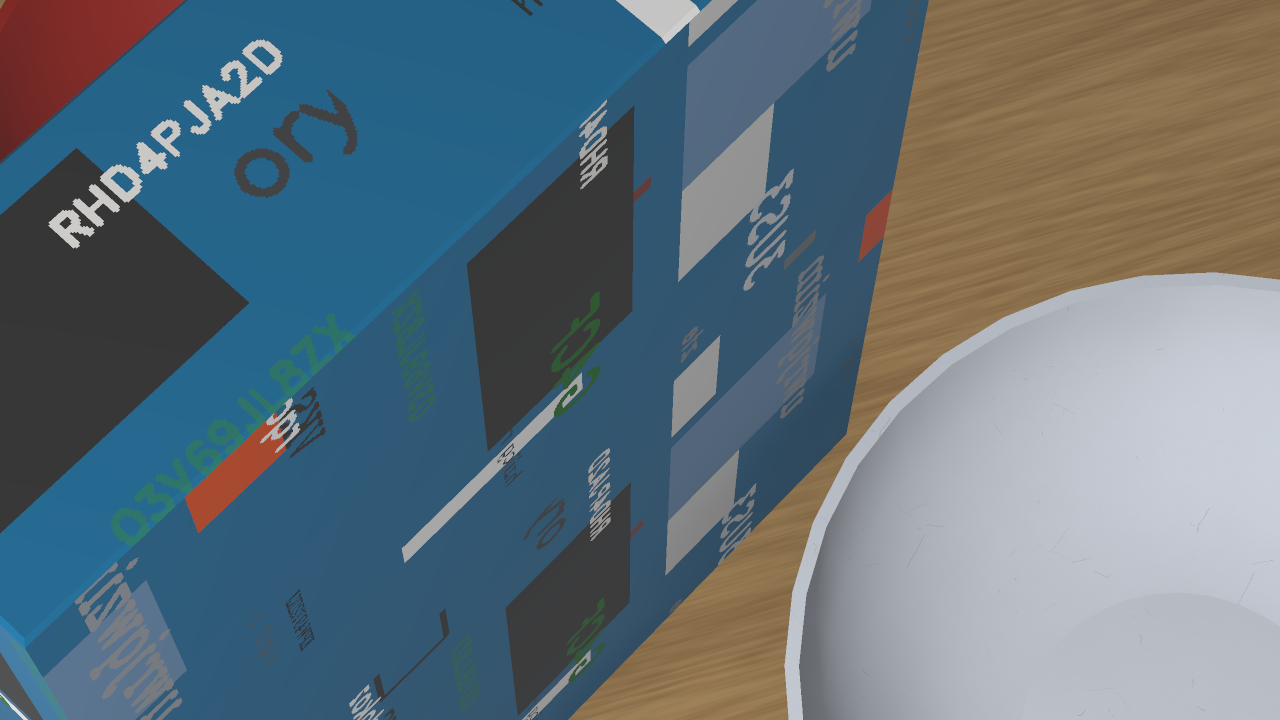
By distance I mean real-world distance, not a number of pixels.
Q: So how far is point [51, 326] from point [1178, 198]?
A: 385 millimetres
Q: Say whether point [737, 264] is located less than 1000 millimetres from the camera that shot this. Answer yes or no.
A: Yes
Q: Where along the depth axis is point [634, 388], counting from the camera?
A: 533 millimetres
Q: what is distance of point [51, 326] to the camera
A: 407 millimetres
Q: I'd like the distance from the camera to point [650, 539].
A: 619 millimetres
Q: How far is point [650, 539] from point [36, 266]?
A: 231 millimetres
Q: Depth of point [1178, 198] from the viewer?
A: 727 millimetres
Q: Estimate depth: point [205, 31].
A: 425 millimetres
